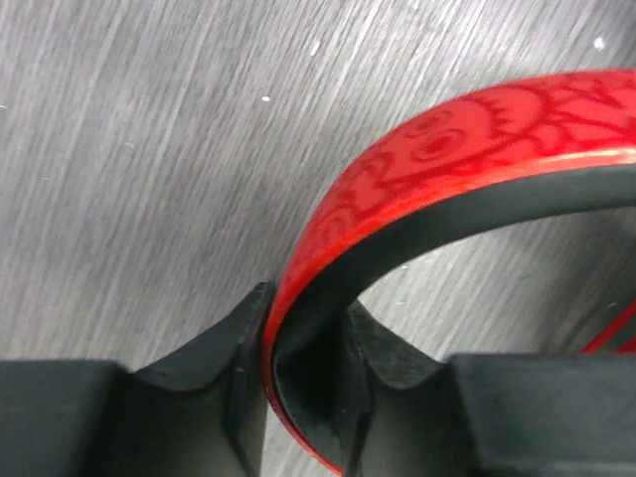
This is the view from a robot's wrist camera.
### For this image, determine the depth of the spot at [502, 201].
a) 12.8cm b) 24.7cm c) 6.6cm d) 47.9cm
c

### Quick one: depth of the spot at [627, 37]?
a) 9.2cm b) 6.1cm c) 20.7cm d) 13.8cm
d

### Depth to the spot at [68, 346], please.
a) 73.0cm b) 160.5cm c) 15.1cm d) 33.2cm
c

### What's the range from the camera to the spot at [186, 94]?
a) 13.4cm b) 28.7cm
a

